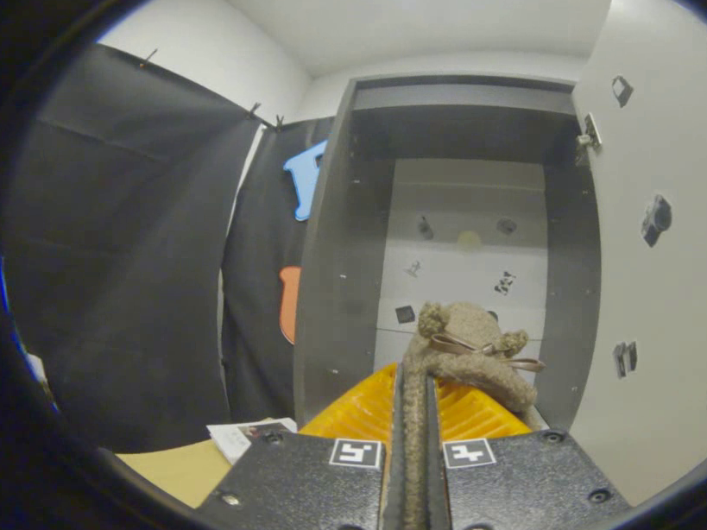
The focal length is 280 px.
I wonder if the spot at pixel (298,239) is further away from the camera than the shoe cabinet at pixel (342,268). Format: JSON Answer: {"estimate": true}
